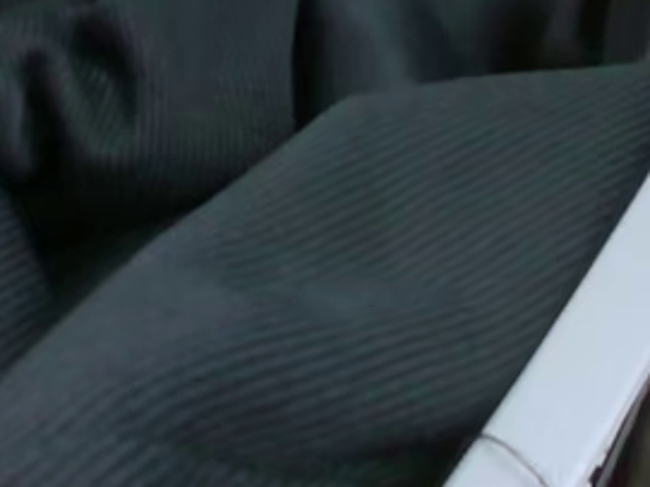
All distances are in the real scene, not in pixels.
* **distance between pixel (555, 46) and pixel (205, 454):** 0.155 m
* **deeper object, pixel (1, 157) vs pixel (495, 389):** Pixel (1, 157)
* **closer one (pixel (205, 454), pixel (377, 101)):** Pixel (205, 454)
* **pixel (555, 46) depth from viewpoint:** 0.252 m
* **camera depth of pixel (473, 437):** 0.140 m
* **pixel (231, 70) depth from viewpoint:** 0.202 m
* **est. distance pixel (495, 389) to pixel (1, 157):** 0.078 m
